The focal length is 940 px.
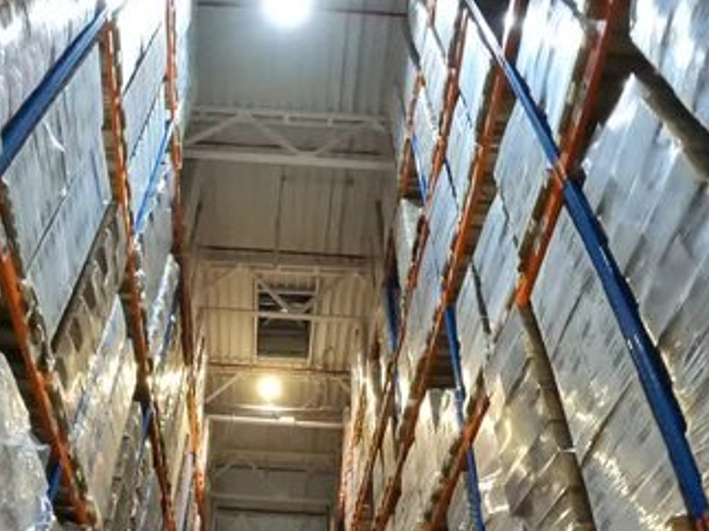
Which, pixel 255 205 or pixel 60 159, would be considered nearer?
pixel 60 159

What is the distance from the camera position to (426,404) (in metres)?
9.23

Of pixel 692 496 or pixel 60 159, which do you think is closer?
pixel 692 496

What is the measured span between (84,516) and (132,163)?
10.0 feet

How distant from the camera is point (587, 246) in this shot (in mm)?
4973

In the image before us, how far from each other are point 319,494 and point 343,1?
12.3 metres

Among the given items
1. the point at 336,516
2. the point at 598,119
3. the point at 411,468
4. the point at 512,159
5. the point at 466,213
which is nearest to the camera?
the point at 598,119

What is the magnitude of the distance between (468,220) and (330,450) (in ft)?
44.3

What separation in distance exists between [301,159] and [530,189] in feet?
25.2

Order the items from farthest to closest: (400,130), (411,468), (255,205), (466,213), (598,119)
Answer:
1. (255,205)
2. (400,130)
3. (411,468)
4. (466,213)
5. (598,119)

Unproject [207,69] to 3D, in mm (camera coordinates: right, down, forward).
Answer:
(-2146, -2867, 13487)

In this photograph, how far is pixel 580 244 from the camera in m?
5.13

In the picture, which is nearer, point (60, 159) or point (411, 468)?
point (60, 159)

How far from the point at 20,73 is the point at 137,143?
3430 mm

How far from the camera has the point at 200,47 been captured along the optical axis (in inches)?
522

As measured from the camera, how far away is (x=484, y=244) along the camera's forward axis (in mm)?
7327

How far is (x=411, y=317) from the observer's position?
10596mm

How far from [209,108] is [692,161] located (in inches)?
412

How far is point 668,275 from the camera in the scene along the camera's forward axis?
159 inches

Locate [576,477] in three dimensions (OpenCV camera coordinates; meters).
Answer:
(1.16, 1.11, 5.12)

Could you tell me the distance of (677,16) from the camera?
164 inches

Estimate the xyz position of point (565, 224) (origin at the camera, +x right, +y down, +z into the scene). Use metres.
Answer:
(1.19, -0.24, 5.44)

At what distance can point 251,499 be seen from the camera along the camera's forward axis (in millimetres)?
21293
